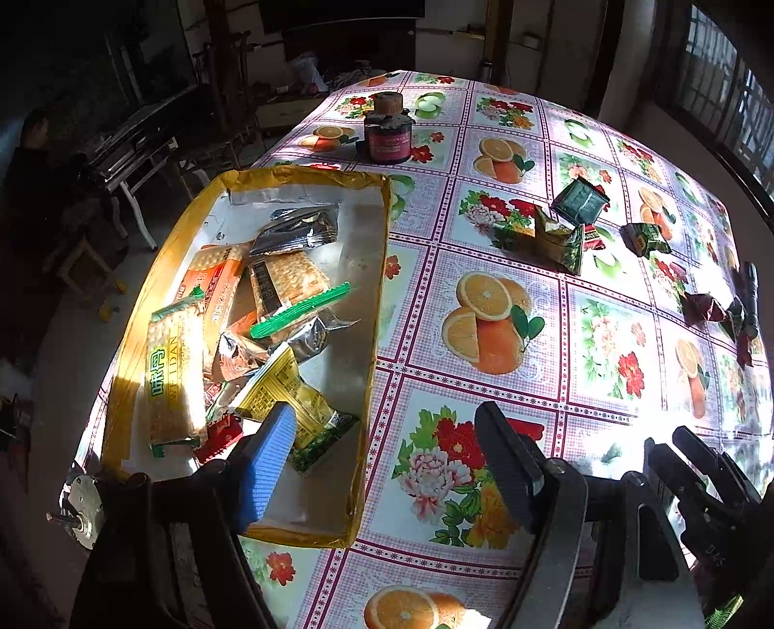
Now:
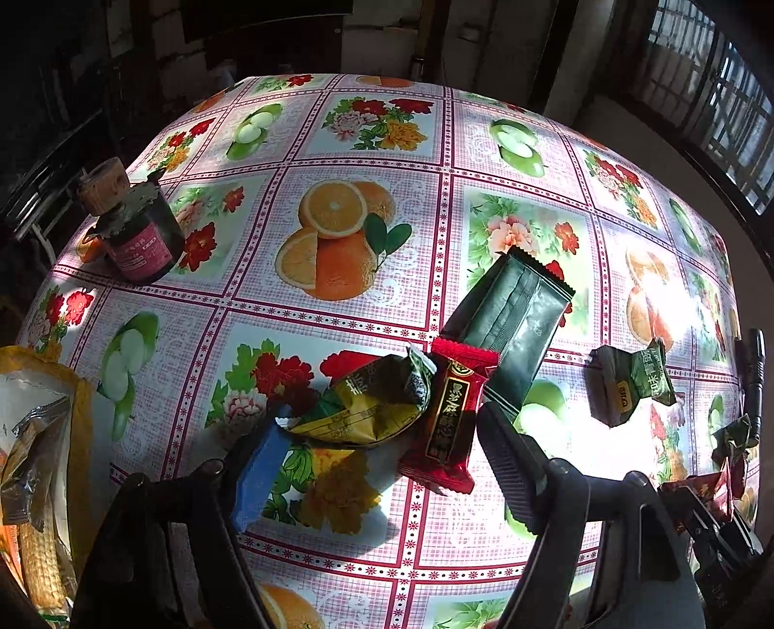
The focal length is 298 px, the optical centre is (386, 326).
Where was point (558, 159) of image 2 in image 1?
[600, 142]
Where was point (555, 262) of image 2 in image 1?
[600, 185]
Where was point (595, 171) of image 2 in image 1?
[622, 150]
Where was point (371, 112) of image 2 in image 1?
[502, 108]
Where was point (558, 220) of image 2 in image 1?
[600, 169]
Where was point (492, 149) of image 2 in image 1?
[566, 134]
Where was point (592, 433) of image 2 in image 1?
[628, 253]
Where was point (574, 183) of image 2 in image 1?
[609, 154]
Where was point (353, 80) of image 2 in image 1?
[482, 86]
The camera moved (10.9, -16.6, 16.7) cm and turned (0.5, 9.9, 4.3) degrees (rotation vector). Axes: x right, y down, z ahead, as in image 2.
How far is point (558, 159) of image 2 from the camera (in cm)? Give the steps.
In image 1: (600, 142)
Lens distortion: too large to triangulate
Depth: about 20.6 cm
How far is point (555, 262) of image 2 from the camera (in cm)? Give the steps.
In image 1: (600, 185)
Lens distortion: too large to triangulate
Depth: about 17.6 cm
